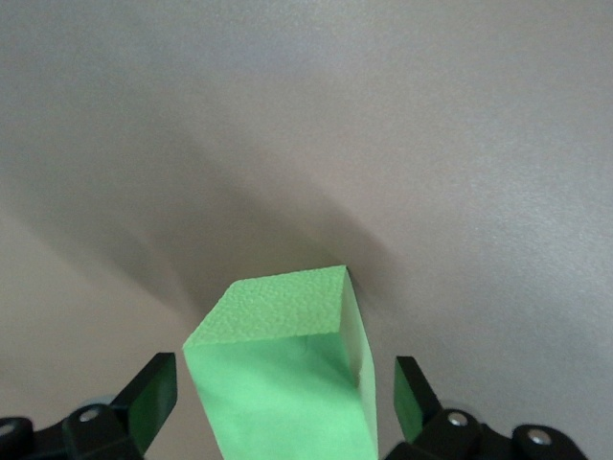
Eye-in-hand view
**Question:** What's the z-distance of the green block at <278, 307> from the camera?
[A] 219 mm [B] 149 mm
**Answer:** [B] 149 mm

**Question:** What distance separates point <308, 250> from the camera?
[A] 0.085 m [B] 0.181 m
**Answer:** [B] 0.181 m

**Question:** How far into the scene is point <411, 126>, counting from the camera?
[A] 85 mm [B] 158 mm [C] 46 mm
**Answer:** [B] 158 mm

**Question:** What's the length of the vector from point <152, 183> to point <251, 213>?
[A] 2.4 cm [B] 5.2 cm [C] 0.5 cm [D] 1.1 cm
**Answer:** [B] 5.2 cm

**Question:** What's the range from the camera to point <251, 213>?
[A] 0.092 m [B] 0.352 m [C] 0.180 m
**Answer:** [C] 0.180 m

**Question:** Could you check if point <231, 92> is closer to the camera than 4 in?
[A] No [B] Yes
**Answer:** [A] No

